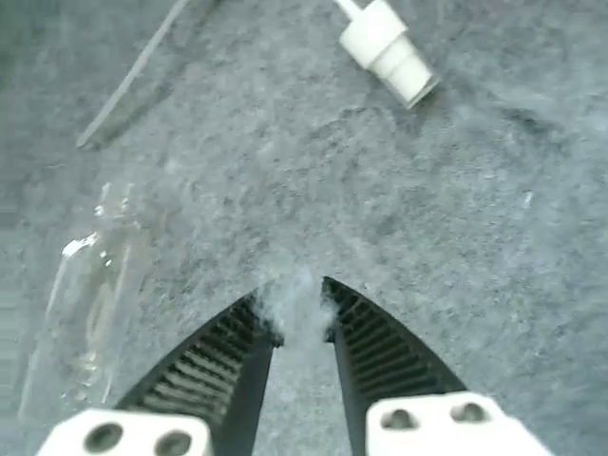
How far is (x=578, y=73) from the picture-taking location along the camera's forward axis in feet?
0.586

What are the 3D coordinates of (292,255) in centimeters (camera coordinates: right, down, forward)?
(-0.6, 1.2, 20.4)

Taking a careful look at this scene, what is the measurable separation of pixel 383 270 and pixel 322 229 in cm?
3.4

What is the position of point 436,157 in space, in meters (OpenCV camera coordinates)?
(0.058, -0.032, 0.190)

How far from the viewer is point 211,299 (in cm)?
21.2

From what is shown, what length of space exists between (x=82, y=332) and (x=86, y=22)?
6.15 inches

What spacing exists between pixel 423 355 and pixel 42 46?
0.231 meters

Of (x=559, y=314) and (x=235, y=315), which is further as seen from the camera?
(x=559, y=314)

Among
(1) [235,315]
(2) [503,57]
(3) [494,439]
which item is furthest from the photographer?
(2) [503,57]

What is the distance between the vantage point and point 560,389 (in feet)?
0.632

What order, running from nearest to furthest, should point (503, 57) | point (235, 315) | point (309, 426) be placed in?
point (235, 315)
point (503, 57)
point (309, 426)

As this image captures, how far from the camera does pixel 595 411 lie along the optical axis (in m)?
0.192

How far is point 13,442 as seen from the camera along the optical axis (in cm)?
23.9

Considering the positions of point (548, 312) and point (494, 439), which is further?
point (548, 312)

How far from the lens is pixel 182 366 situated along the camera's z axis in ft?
0.313

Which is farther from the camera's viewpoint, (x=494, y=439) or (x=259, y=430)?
(x=259, y=430)

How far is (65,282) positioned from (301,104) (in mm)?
152

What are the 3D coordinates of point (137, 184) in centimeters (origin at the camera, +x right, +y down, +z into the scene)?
(-8.3, -2.2, 21.3)

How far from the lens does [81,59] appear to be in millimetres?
212

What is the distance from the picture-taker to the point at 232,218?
20.7 cm

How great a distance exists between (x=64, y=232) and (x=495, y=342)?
21.7 centimetres

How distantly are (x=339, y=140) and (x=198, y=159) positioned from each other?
69 mm

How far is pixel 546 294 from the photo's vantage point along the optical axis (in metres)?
0.189
